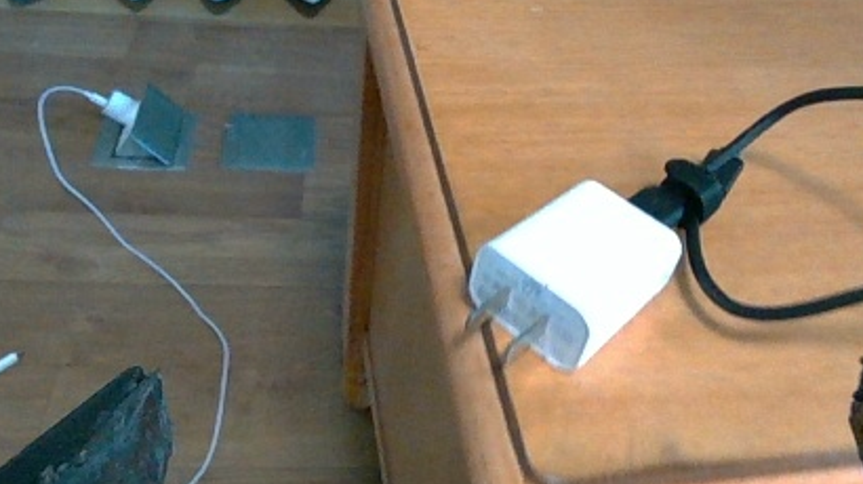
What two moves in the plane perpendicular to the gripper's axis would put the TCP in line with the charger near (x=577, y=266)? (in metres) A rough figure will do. 0.03 m to the right; 0.05 m down
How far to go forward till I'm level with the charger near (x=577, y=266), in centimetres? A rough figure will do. roughly 11 cm
